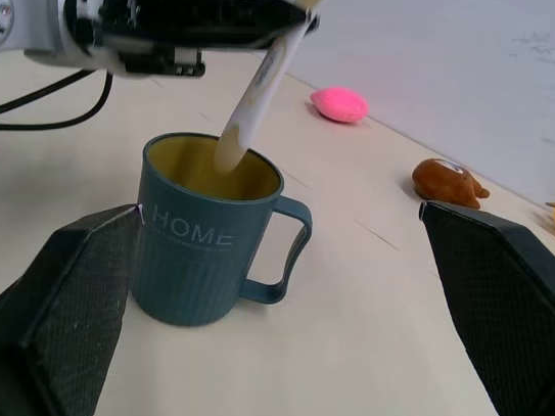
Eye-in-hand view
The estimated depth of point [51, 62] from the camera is ten inches.
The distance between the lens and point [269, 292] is ten inches.
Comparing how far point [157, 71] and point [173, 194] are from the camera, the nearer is point [173, 194].
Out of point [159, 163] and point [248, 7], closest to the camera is point [248, 7].
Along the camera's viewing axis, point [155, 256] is eight inches out.
